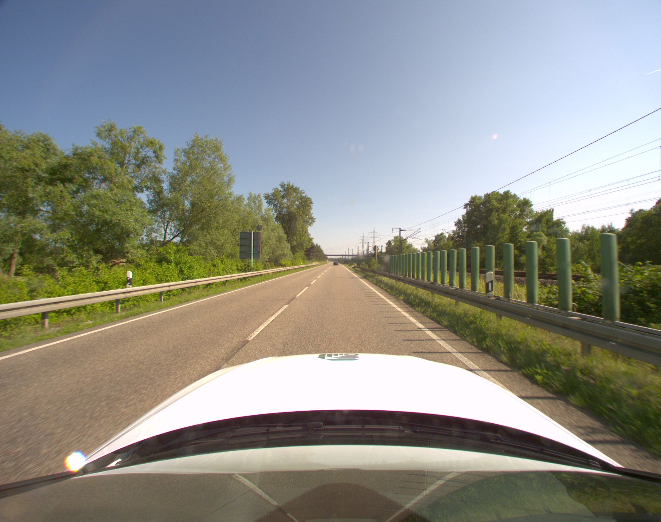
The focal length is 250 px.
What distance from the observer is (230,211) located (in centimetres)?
2174

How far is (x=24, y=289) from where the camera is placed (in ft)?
24.2

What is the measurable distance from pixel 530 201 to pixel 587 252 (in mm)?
33058

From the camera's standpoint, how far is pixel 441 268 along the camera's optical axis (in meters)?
8.84

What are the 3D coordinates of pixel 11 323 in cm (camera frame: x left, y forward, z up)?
(722, 552, -141)

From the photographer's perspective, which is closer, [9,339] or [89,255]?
[9,339]

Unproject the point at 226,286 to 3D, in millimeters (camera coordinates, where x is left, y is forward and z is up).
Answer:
(6926, 15736, -1701)

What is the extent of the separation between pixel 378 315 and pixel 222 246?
20.3 metres

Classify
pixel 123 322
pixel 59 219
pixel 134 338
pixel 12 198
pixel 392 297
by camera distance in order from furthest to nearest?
pixel 12 198, pixel 59 219, pixel 392 297, pixel 123 322, pixel 134 338

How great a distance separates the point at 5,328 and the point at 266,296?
22.6ft

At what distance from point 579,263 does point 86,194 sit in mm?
66381

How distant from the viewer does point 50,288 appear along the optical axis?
7.75 meters

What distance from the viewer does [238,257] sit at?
2824 cm

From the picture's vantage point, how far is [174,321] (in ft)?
21.3

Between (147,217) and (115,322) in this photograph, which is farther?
(147,217)

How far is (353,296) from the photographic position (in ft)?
34.7

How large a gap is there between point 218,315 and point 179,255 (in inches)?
368

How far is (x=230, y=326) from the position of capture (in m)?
5.85

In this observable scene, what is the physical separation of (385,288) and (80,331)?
11.3 metres

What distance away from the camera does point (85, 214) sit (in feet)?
49.2

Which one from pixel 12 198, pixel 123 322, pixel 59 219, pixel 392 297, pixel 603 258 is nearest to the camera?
pixel 603 258

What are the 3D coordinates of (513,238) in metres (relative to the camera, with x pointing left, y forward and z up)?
(-39.71, 54.97, 4.71)

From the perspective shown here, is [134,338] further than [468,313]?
No
